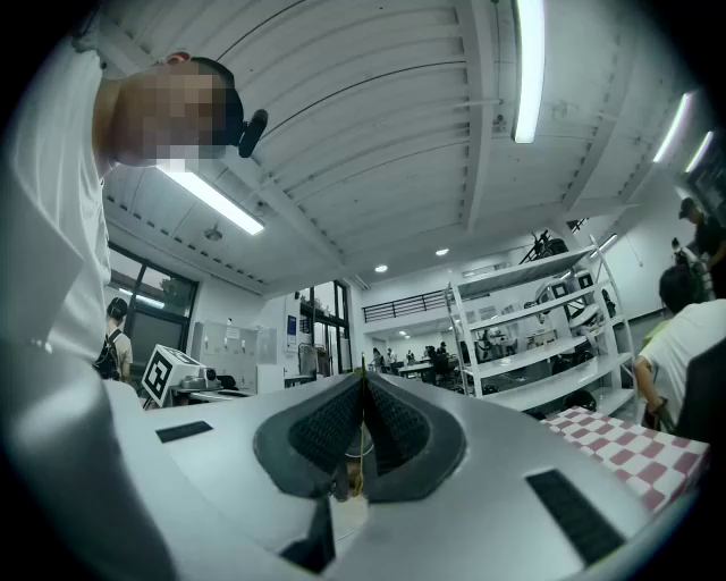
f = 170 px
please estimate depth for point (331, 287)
6.21 metres
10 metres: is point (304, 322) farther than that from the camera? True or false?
false
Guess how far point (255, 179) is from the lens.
1.19 metres
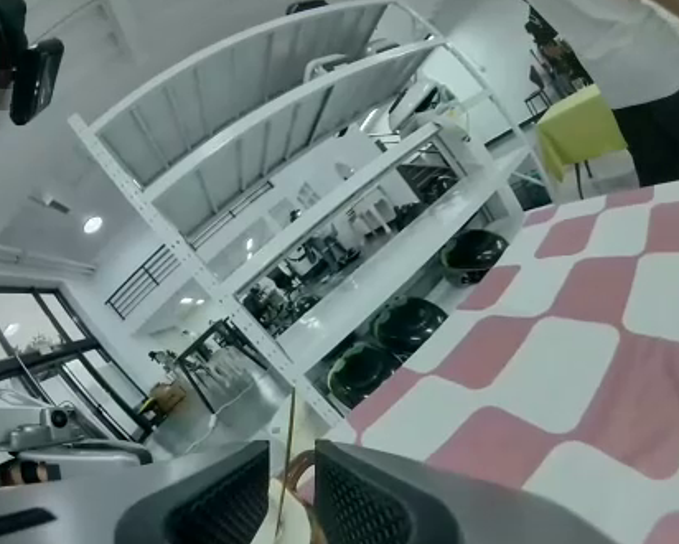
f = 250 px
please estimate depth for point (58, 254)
3.76 metres
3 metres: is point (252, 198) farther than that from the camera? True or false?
true
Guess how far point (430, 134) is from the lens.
1.12 metres
